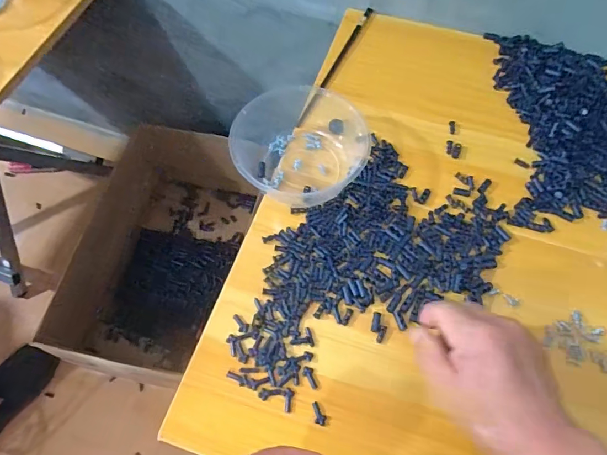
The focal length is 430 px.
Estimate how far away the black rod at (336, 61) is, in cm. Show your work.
Opposite edges: (371, 8), (297, 127)
Real size ~ 18.6 cm
Size in the image = sqrt((371 - 297)**2 + (127 - 8)**2) = 140 px
Depth = focal length * real size / size in the image = 430 * 18.6 / 140 = 57.1 cm
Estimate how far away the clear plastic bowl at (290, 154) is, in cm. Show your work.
Opposite edges: (228, 146), (371, 146)
Real size ~ 16.1 cm
Size in the image = 371 - 228 = 143 px
Depth = focal length * real size / size in the image = 430 * 16.1 / 143 = 48.4 cm
